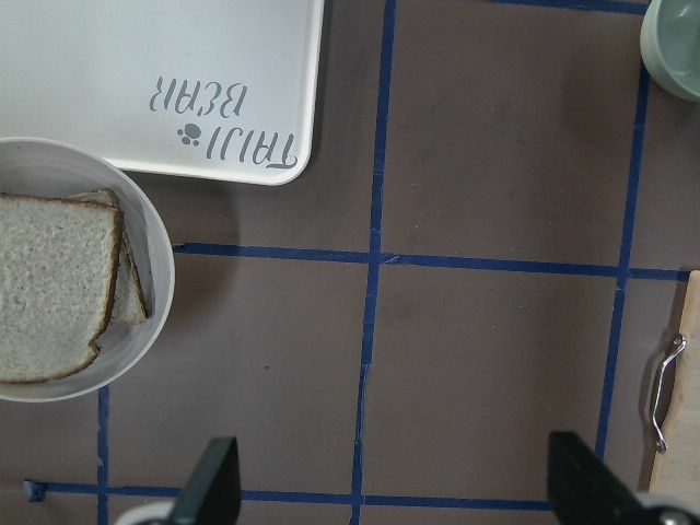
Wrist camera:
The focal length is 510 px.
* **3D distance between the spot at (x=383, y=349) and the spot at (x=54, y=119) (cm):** 36.1
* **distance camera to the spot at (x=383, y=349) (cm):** 48.4
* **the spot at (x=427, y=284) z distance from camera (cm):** 47.8
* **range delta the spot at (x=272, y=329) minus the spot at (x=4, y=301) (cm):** 8.5
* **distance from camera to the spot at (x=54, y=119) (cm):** 44.7
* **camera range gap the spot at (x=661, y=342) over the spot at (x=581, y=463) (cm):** 36.6
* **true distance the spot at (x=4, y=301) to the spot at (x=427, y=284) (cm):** 35.0
